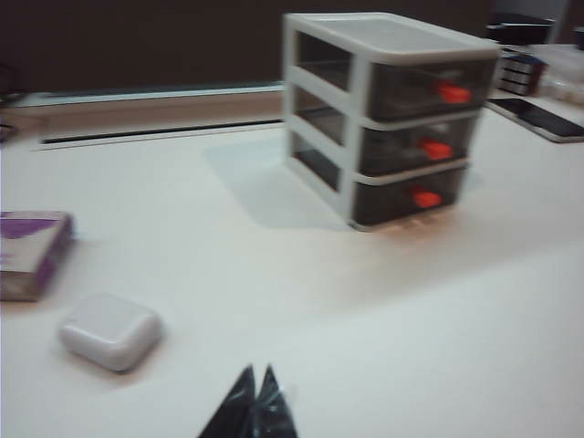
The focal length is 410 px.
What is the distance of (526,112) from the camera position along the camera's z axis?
2.213ft

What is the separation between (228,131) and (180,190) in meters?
0.162

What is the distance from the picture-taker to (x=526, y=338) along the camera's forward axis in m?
0.291

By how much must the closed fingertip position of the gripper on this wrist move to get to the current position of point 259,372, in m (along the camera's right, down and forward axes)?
(-0.015, 0.056, 0.160)

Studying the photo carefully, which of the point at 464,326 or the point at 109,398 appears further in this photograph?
the point at 464,326

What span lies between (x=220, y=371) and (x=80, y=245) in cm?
17.6

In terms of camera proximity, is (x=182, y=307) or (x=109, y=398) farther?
(x=182, y=307)

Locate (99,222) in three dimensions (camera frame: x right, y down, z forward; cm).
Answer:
(-18.0, 0.2, 37.3)

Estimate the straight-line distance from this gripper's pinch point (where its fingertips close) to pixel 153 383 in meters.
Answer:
0.177

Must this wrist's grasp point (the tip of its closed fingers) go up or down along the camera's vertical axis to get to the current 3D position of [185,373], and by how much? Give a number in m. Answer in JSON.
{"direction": "down", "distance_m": 0.055}

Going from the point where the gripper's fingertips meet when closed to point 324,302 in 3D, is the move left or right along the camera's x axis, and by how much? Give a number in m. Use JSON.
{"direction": "right", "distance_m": 0.028}

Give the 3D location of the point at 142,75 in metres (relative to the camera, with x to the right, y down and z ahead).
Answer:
(-0.230, -0.212, 0.610)

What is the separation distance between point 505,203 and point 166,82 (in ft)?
1.630

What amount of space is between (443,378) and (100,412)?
0.201 metres

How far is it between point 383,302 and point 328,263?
0.189 feet

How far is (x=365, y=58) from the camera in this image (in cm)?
31.2

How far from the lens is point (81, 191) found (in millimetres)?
414

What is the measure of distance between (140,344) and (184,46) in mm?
492

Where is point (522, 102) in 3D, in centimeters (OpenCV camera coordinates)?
(38.3, -20.3, 71.8)

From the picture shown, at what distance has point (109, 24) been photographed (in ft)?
1.826

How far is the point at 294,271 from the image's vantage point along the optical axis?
1.095ft

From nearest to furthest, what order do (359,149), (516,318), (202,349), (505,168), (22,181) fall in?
(202,349)
(516,318)
(359,149)
(22,181)
(505,168)

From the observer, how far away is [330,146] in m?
0.387

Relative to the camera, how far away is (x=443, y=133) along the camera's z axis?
1.198ft

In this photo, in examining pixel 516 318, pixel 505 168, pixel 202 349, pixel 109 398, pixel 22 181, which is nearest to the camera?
pixel 109 398

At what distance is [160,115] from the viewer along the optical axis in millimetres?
595
